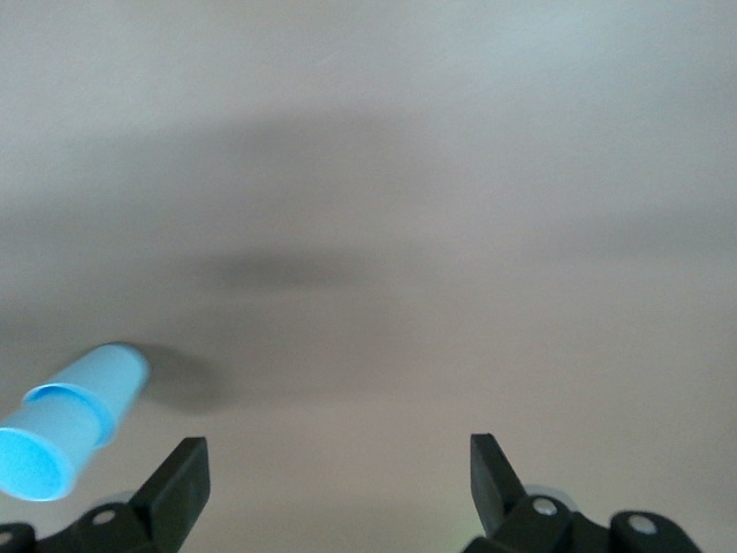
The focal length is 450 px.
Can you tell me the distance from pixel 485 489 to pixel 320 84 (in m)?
0.312

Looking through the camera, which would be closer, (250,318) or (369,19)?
(369,19)

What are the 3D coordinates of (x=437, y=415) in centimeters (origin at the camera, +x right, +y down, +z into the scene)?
(6.9, 14.4, 47.0)

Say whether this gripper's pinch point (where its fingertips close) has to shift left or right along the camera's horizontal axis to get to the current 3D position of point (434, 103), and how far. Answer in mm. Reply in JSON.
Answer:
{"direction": "right", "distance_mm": 60}

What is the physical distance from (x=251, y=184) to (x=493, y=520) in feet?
1.078

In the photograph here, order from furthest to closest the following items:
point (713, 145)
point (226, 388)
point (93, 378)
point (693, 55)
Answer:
1. point (226, 388)
2. point (93, 378)
3. point (713, 145)
4. point (693, 55)

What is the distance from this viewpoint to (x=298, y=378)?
1.509ft

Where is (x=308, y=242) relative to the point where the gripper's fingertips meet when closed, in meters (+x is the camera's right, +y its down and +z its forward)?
(-0.046, -0.092, 0.237)

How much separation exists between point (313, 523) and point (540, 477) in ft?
0.898

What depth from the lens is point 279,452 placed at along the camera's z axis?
501mm

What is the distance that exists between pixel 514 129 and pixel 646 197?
0.127 m

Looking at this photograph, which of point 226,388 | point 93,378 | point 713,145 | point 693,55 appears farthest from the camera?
point 226,388

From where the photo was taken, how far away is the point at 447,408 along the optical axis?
1.527 ft

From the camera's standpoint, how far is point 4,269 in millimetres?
422

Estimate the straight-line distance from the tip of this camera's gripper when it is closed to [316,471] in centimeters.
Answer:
38.7

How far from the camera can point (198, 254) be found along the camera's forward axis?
41.1 cm

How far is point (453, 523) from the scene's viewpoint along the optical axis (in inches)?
20.97

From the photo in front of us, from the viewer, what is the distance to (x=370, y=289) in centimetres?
41.6

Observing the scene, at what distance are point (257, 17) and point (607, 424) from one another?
499 mm

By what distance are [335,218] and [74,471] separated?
292 mm

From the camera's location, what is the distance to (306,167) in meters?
0.374

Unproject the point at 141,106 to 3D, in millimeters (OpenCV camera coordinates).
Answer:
(-188, -140, 361)

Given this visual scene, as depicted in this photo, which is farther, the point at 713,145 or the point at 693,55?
the point at 713,145

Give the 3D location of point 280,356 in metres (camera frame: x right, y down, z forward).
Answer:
(-0.092, 0.079, 0.451)

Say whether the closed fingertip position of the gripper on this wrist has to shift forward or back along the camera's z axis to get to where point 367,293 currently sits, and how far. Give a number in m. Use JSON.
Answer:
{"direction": "forward", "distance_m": 0.254}

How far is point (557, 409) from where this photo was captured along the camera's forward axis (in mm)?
458

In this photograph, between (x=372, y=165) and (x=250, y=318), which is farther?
(x=250, y=318)
